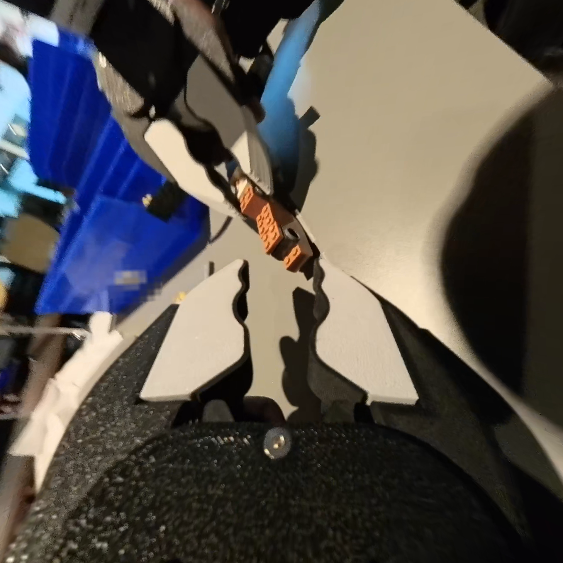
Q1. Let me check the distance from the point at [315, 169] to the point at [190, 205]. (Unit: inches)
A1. Roughly 6.5 in.

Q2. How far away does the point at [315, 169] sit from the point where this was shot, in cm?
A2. Its depth is about 18.6 cm.

